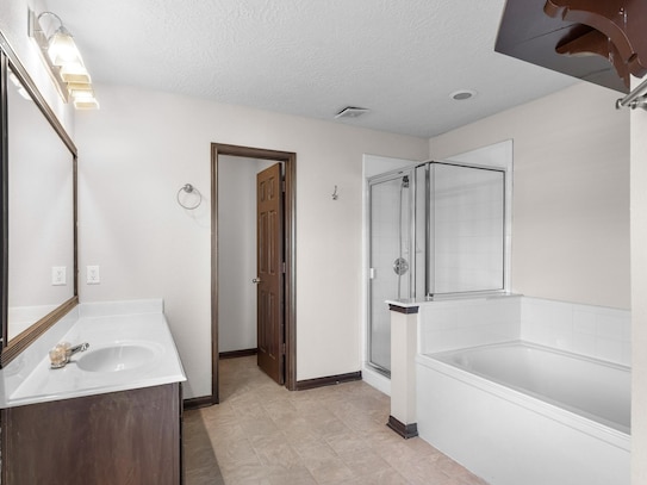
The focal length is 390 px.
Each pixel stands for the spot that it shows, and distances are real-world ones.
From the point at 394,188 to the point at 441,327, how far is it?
1319mm

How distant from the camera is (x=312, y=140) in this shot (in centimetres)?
351

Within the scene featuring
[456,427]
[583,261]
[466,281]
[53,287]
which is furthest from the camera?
[466,281]

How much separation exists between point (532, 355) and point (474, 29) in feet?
7.56

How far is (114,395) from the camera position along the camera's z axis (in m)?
1.32

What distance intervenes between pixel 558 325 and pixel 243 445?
2390 mm

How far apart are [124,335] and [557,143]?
3.17 m

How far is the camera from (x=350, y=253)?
3671 millimetres

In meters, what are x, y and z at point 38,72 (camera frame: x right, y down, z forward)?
(-1.27, -0.76, 1.74)

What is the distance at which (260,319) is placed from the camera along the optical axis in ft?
13.4

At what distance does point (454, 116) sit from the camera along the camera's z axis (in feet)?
11.2

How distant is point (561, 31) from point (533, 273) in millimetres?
2673

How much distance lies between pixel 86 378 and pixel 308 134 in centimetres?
265

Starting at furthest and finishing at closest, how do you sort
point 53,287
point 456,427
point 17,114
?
1. point 456,427
2. point 53,287
3. point 17,114

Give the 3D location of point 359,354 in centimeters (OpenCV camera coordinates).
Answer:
(34, 108, 373)

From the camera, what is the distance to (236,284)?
15.1 feet

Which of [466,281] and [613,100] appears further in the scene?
[466,281]

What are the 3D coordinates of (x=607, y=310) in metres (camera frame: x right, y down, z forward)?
(1.88, 0.45, 2.57)

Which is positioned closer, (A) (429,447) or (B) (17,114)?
(B) (17,114)

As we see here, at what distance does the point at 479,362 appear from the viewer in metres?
2.76

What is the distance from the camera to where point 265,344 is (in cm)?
394

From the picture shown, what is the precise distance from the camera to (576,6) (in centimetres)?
69
